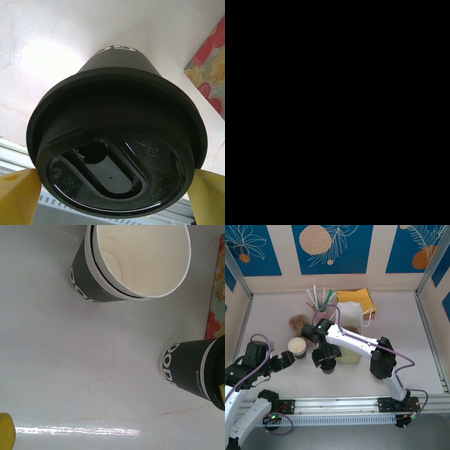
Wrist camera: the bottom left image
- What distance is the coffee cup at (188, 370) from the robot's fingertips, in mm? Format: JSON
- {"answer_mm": 192}
